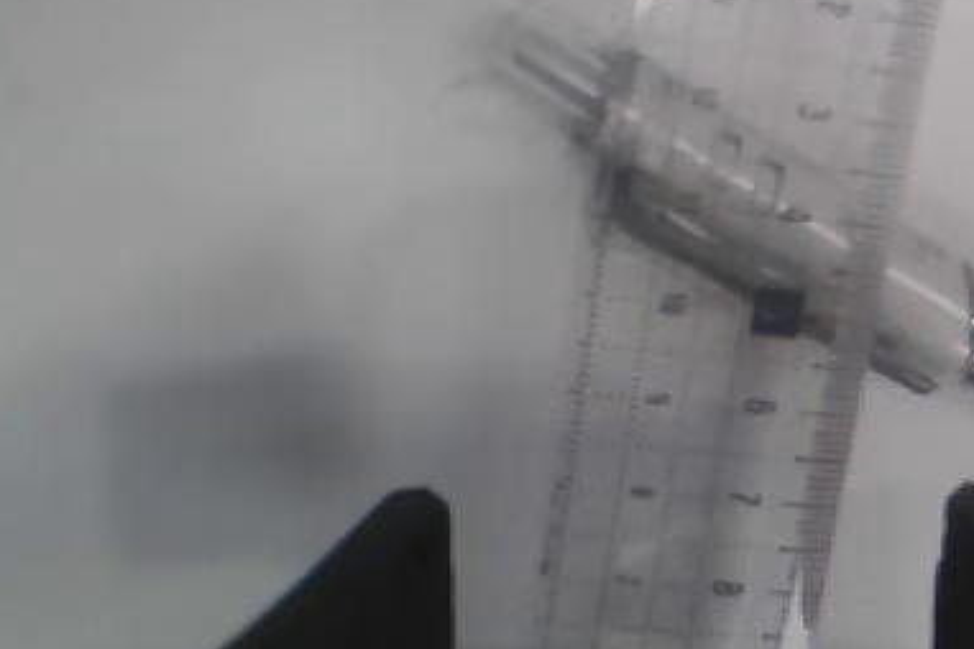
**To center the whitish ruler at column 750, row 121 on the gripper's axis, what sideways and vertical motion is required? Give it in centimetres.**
right 0.5 centimetres and up 4.1 centimetres

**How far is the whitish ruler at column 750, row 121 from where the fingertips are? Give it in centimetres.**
~4.4 centimetres

